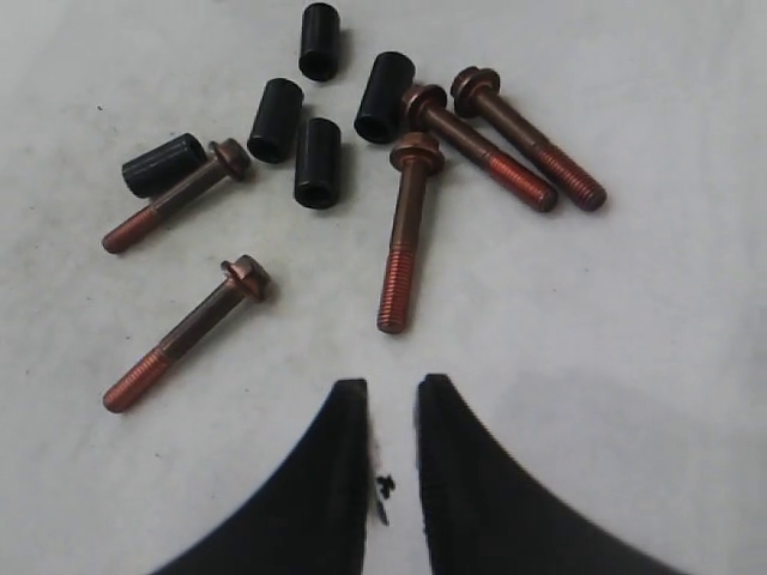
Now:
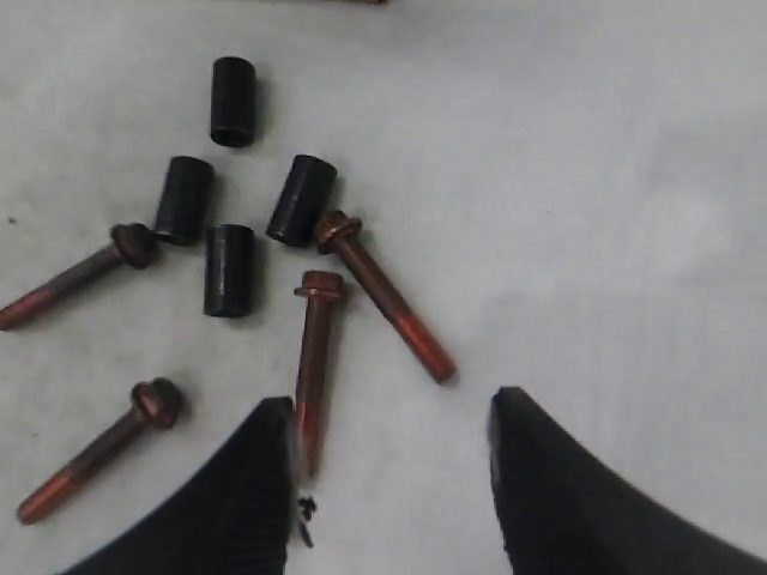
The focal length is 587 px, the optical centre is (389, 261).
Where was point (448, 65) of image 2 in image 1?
out of view
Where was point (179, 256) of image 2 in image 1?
[270, 172]
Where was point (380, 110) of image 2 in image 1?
[454, 26]
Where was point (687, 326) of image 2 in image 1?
out of view
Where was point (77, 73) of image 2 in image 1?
[188, 60]
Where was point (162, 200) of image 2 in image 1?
[256, 116]
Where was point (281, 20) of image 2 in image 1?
out of view
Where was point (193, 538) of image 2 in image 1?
on the gripper
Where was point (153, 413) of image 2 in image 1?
[242, 277]
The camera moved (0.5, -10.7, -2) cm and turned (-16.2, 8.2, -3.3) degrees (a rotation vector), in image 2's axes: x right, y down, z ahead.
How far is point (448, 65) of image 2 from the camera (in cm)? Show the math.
In image 1: out of view, so can't triangulate
Estimated depth ≈ 23.8 cm
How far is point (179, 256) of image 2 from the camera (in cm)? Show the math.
In image 1: (270, 172)
Lens distortion: small
Corrected for the turn = (270, 172) rotated by (16.2, -8.2, 3.3) degrees = (174, -29)
Shift in y = -29 − 256 = -285 px
Pixels from centre = -29 − 261 = -290 px
Depth = (focal length × move down − pixels from centre × move ahead) ÷ shift = (587 × (-10.7) − (-290) × (-2)) ÷ (-285) = (-6280.9 − 580) ÷ (-285) = -6860.9 ÷ (-285) = 24.1 cm
